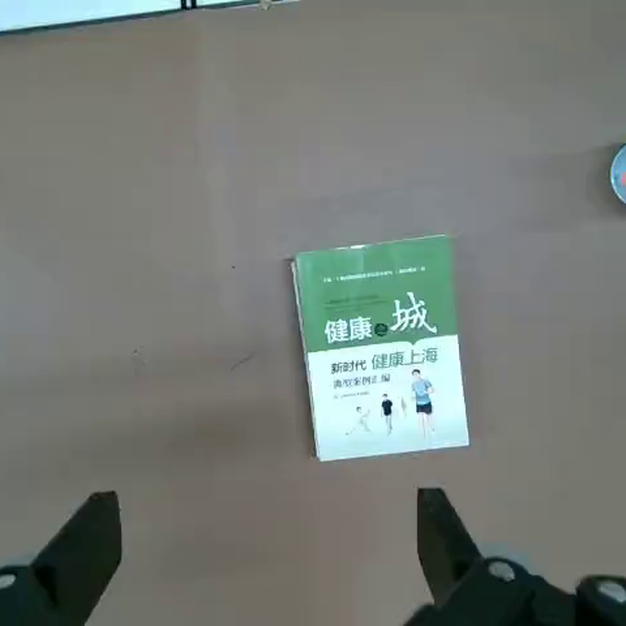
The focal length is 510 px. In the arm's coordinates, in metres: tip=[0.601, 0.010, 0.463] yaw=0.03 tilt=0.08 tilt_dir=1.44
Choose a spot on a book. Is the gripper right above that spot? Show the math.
Book: pixel (378, 325)
Spot straight below the gripper: (290, 345)
Gap right in the image ≈ 0.101 m
Gap up in the image ≈ 0.026 m
Image right, in the arm's axes = (cos(yaw), sin(yaw)) = (cos(0.03), sin(0.03)) = (1.000, 0.030)
Image up, in the arm's axes = (-sin(yaw), cos(yaw)) = (-0.030, 1.000)
Move = gap right * image right + gap up * image up = 0.101 * (1.000, 0.030) + 0.026 * (-0.030, 1.000) = (0.100, 0.029) m
Goal = tip + move = (0.601, 0.010) + (0.100, 0.029) = (0.701, 0.039) m
Distance to move = sqrt(0.100^2 + 0.029^2) = 0.104 m
Lined up (within 0.02 m)? 0.104 >= 0.02, so no
